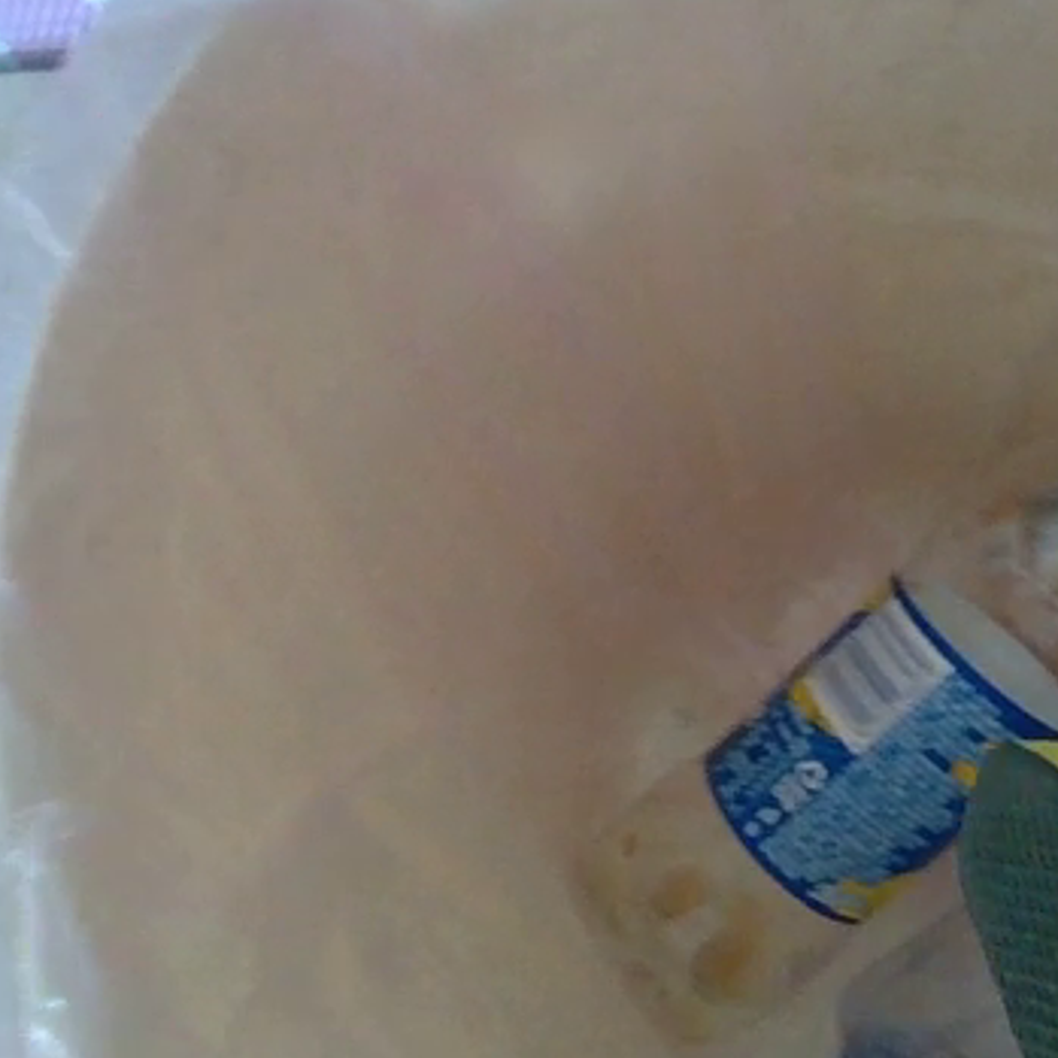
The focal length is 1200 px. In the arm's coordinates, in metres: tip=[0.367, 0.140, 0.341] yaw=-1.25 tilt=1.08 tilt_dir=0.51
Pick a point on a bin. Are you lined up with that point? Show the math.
Bin: pixel (401, 395)
Spot straight below the gripper: (743, 1054)
Error right in the image ~ -0.033 m
Error up in the image ~ 0.113 m
Image right, in the arm's axes = (cos(yaw), sin(yaw)) = (cos(-1.25), sin(-1.25)) = (0.315, -0.949)
Image up, in the arm's axes = (-sin(yaw), cos(yaw)) = (0.949, 0.315)
Move = error right * image right + error up * image up = -0.033 * (0.315, -0.949) + 0.113 * (0.949, 0.315) = (0.097, 0.067) m
Goal = tip + move = (0.367, 0.140) + (0.097, 0.067) = (0.464, 0.207) m
Length of the move = sqrt(0.097**2 + 0.067**2) = 0.118 m
Lined up (within 0.02 m)? 0.118 >= 0.02, so no
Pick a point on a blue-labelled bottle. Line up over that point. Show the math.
Blue-labelled bottle: pixel (886, 741)
Spot straight below the gripper: (743, 1054)
Error right in the image ~ 0.051 m
Error up in the image ~ 0.059 m
Image right, in the arm's axes = (cos(yaw), sin(yaw)) = (cos(-1.25), sin(-1.25)) = (0.315, -0.949)
Image up, in the arm's axes = (-sin(yaw), cos(yaw)) = (0.949, 0.315)
Move = error right * image right + error up * image up = 0.051 * (0.315, -0.949) + 0.059 * (0.949, 0.315) = (0.072, -0.030) m
Goal = tip + move = (0.367, 0.140) + (0.072, -0.030) = (0.439, 0.110) m
Length of the move = sqrt(0.072**2 + (-0.030)**2) = 0.078 m
Lined up before moving (within 0.02 m)? 0.078 >= 0.02, so no
